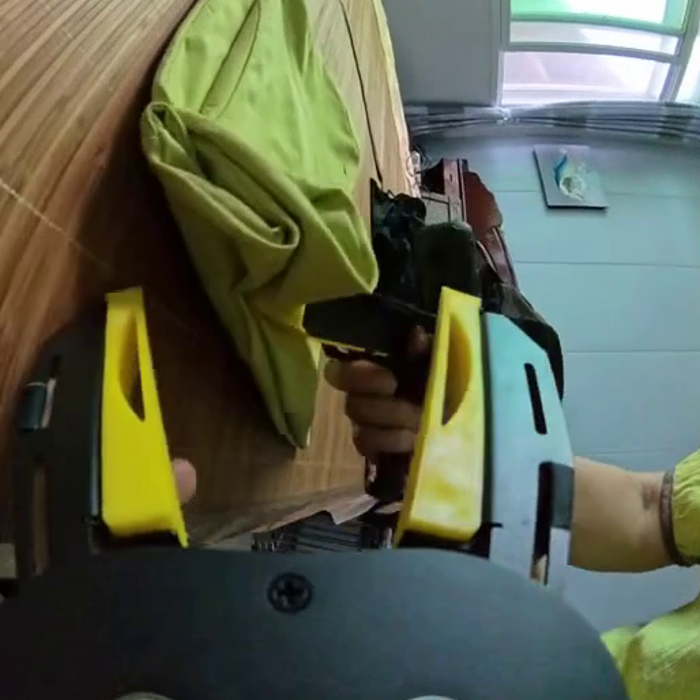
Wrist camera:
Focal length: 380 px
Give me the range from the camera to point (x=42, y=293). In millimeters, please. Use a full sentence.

Looking through the camera, point (x=42, y=293) is about 109 mm away.

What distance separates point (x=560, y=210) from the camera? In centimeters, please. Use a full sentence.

The camera is separated from point (x=560, y=210) by 245.5 cm.

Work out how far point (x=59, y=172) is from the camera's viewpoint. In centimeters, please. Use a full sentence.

Point (x=59, y=172) sits 10.7 cm from the camera.

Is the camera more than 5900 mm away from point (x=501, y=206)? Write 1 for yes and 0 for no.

0

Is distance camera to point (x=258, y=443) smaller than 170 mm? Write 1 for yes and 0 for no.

0

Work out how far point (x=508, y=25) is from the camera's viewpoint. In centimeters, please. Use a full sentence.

The depth of point (x=508, y=25) is 175.8 cm.

